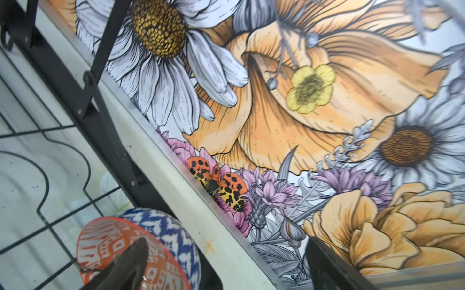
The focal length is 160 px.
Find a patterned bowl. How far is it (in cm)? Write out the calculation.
Location: (157, 221)
Edge pixels: (138, 208), (200, 270)
Apparent span = sqrt((200 - 138)^2 + (270 - 208)^2) = 88 px
Physical span ≈ 7.1 cm
Distance from the camera = focal length * physical span / apparent span = 160 * 7.1 / 88 = 12.9 cm
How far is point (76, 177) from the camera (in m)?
0.175
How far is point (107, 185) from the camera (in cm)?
19.2
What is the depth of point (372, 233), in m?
0.272
